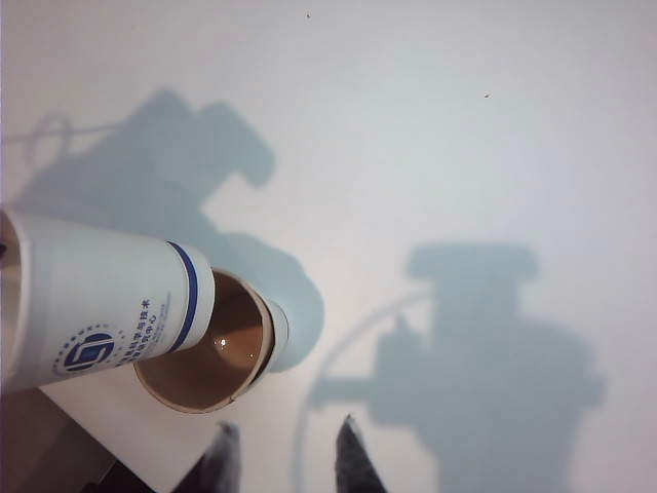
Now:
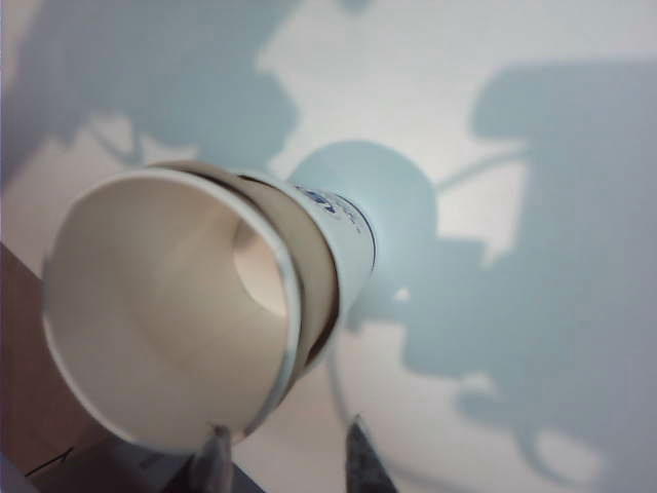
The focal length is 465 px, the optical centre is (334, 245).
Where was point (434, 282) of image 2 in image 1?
[324, 353]
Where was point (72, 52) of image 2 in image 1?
[83, 207]
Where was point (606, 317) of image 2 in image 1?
[417, 368]
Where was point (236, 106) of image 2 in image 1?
[201, 246]
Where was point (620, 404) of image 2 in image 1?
[430, 420]
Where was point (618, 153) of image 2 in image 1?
[415, 278]
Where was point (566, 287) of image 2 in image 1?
[396, 351]
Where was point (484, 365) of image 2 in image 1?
[354, 404]
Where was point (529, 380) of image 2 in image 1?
[380, 411]
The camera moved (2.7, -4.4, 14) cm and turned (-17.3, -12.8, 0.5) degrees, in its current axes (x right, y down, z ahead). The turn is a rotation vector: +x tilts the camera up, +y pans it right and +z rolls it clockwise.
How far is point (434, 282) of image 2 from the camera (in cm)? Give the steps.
Same point in image 1: (324, 353)
Lens distortion: small
Without the rotation = (324, 353) rotated by (17.3, 12.8, -0.5) degrees = (429, 210)
Shift in y = 210 - 282 = -72 px
Pixels from centre = 210 - 245 = -35 px
Depth = (focal length · move down - pixels from centre · move ahead) / shift = (465 · (-4.4) - (-35) · 14) / (-72) = (-2046 - (-490)) / (-72) = -1556 / (-72) = 21.6 cm
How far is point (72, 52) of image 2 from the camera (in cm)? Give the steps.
Same point in image 1: (83, 207)
Lens distortion: small
Without the rotation = (83, 207) rotated by (17.3, 12.8, -0.5) degrees = (192, 69)
Shift in x = 192 - 72 = 120 px
Pixels from centre = 192 - 334 = -142 px
Depth = (focal length · move right - pixels from centre · move ahead) / shift = (465 · 2.7 - (-142) · 14) / 120 = (1255.5 - (-1988)) / 120 = 3243.5 / 120 = 27.0 cm
